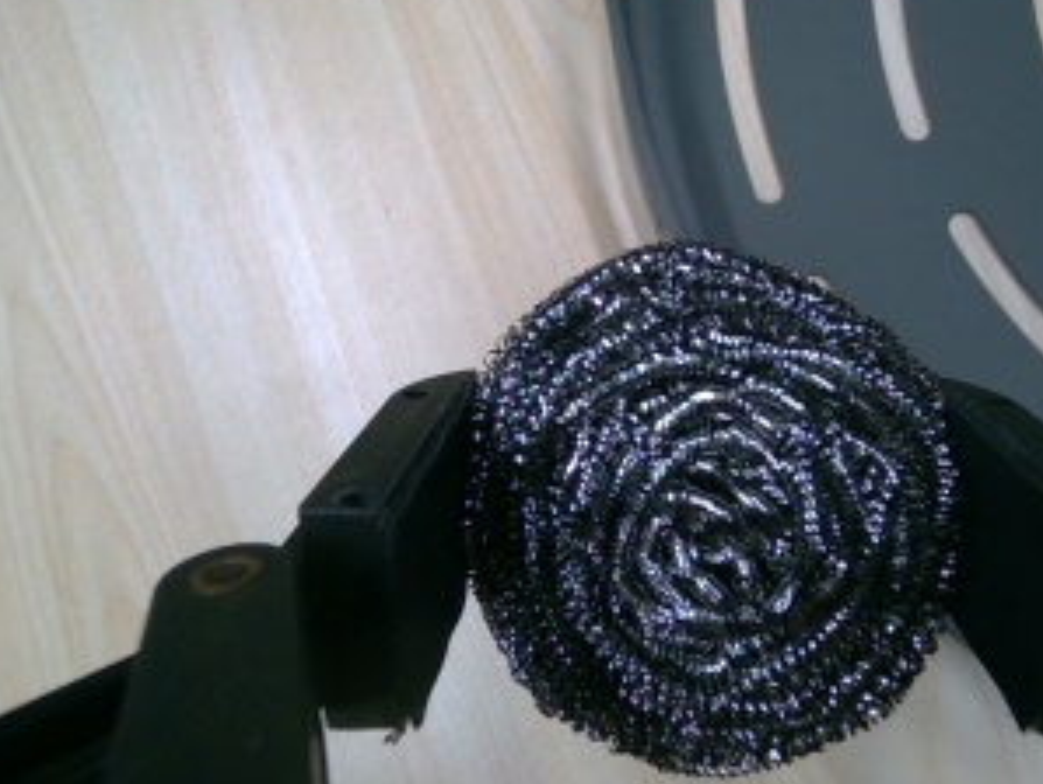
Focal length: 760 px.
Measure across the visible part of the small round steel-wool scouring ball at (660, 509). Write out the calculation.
Physical span: about 4.6 cm
Opposite edges: (470, 509), (953, 509)
Span in pixels = 953 - 470 = 483 px
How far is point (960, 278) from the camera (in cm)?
18.9
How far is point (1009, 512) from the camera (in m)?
0.07
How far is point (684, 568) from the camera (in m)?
0.07
